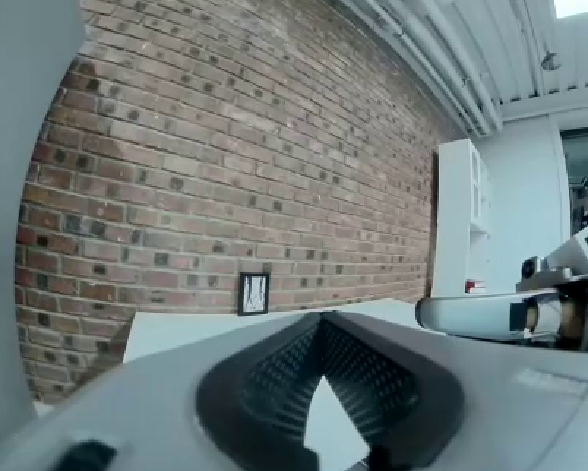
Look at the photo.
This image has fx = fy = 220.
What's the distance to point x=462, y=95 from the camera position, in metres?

Point x=462, y=95 sits about 1.49 metres away.

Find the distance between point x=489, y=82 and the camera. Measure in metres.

That's 1.54 metres.

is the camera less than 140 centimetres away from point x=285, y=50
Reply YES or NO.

YES

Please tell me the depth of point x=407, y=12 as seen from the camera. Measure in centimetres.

I'd estimate 89 centimetres.

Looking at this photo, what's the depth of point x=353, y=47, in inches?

The camera is 40 inches from point x=353, y=47.

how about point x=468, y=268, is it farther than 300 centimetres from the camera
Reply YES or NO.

NO

